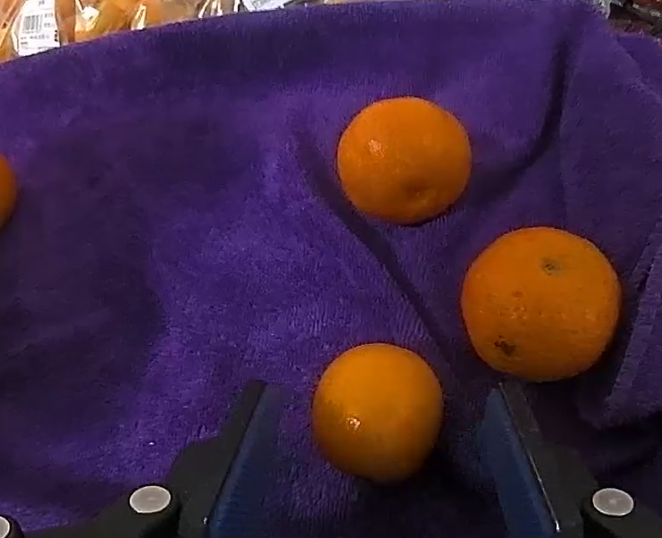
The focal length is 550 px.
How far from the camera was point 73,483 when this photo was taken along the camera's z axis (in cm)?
14.4

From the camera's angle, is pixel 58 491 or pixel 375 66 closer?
pixel 58 491

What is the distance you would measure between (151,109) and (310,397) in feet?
0.51

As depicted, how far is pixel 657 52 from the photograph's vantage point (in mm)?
168

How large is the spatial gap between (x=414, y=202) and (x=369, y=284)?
0.03 m

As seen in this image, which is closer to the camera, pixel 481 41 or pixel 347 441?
pixel 347 441

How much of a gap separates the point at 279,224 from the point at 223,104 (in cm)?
7.6

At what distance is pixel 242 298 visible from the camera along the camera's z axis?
169 millimetres

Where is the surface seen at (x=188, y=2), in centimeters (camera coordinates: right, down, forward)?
(-7.3, -13.0, 24.4)

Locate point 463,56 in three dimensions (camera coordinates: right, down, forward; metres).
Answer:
(0.050, -0.083, 0.199)

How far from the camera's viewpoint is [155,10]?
266 millimetres

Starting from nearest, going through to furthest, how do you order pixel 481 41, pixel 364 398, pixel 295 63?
pixel 364 398, pixel 481 41, pixel 295 63

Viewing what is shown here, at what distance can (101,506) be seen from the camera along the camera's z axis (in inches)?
5.43

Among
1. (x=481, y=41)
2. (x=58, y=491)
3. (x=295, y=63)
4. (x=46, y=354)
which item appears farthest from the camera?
(x=295, y=63)

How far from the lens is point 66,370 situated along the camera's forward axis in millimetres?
167

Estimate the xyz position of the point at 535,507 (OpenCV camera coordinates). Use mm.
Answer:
(30, 37, 74)

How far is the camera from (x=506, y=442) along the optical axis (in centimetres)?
9.2

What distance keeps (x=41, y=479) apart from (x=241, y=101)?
16.5 cm

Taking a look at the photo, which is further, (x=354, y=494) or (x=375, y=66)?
(x=375, y=66)

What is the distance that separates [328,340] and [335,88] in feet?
0.36

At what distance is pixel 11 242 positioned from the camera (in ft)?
0.68

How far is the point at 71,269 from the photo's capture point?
18.9 centimetres

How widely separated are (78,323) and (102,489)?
0.06m
